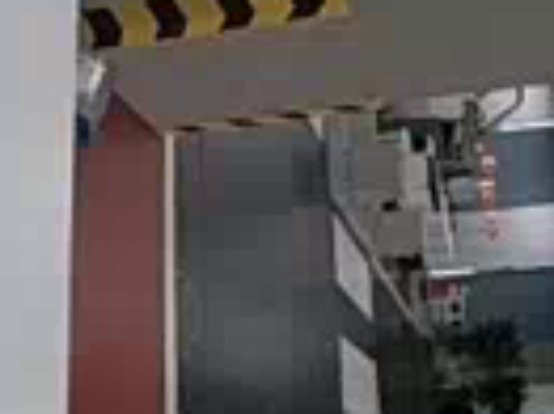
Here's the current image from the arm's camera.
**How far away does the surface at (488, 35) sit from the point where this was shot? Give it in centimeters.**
265.5 centimeters.

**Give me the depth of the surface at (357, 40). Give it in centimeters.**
264.2 centimeters.

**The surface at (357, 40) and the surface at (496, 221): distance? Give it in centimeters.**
950.5 centimeters.

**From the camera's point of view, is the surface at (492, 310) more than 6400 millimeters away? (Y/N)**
Y.

